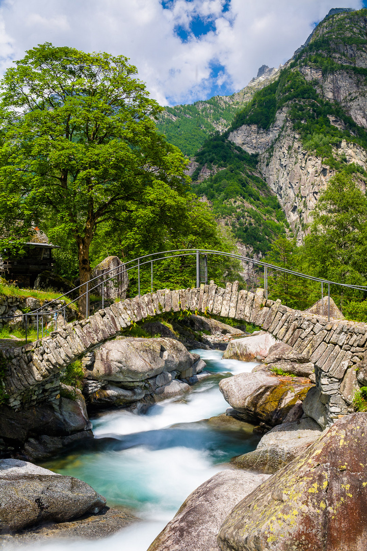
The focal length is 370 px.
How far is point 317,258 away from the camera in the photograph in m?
22.7

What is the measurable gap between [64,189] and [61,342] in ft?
30.7

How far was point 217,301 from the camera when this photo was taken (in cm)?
1012

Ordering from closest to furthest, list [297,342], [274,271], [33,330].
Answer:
1. [297,342]
2. [33,330]
3. [274,271]

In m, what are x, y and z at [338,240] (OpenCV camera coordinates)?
(9.21, -2.11, 22.14)

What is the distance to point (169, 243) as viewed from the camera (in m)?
23.5

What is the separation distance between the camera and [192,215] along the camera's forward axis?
2561 cm

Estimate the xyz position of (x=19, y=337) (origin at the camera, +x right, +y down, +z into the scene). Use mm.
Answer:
(-6804, 2571, 15445)

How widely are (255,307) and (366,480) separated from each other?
5859mm

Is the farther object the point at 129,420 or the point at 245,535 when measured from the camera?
the point at 129,420

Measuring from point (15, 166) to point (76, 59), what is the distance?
6330mm

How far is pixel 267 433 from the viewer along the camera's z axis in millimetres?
10375

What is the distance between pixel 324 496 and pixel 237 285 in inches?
255

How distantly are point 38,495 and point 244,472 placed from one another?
4.00m

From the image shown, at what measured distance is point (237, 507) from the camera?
5004 mm

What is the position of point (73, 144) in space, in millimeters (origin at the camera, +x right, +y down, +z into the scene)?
(-4826, -5766, 16344)

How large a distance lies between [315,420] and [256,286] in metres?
4.01

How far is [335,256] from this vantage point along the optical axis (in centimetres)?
2183

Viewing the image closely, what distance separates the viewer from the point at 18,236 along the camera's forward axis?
57.9 feet

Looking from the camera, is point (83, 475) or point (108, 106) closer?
point (83, 475)

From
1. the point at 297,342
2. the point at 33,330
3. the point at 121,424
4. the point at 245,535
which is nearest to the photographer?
the point at 245,535

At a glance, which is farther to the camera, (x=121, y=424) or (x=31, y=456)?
(x=121, y=424)

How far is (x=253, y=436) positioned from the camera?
37.9 feet
